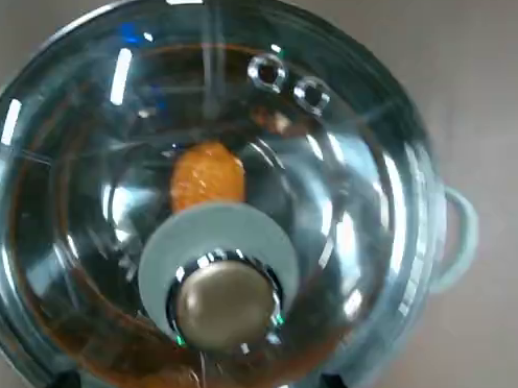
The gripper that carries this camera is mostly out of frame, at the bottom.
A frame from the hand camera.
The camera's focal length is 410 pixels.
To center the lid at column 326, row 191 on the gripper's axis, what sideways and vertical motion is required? 7.1 centimetres to the right and 7.4 centimetres up
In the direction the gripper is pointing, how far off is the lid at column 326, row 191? 11.3 centimetres
